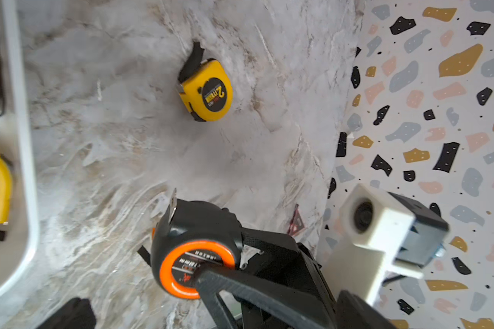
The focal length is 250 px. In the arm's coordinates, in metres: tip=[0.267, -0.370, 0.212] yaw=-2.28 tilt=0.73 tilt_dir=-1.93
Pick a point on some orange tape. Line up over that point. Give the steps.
Orange tape: pixel (192, 239)
Spot straight below the gripper: (81, 182)
Gap right in the image ≈ 0.019 m
Gap up in the image ≈ 0.003 m
Image right, in the arm's axes = (cos(yaw), sin(yaw)) = (cos(-2.28), sin(-2.28)) = (-0.651, -0.759)
Image up, in the arm's axes = (-sin(yaw), cos(yaw)) = (0.759, -0.651)
Move = gap right × image right + gap up × image up = 0.019 × (-0.651, -0.759) + 0.003 × (0.759, -0.651) = (-0.010, -0.016) m
Goal = tip + move = (0.267, -0.370) + (-0.010, -0.016) = (0.257, -0.386) m
Length of the move = √((-0.010)² + (-0.016)²) = 0.019 m
Lined up before moving (within 0.02 m)? 0.019 < 0.02, so yes
